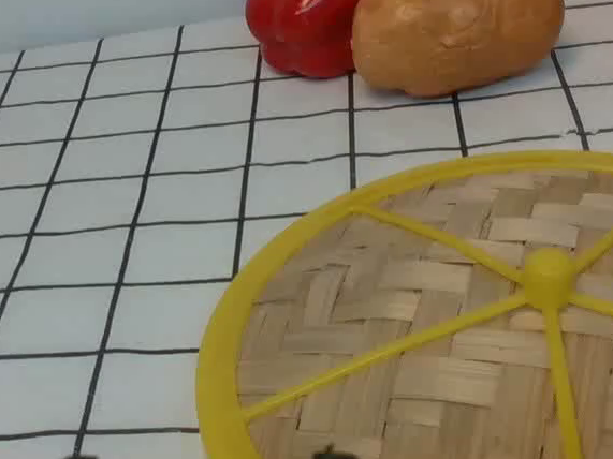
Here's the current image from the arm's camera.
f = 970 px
> For this image, is the spot at pixel (552, 405) less than 400 millimeters away from the camera?
Yes
> The spot at pixel (571, 90) to the spot at pixel (8, 169), how far in millimetres? A rough figure will do.
264 millimeters
> What's the camera depth reading for the spot at pixel (208, 337) in millimetres? A rough figure will do.
329 millimeters
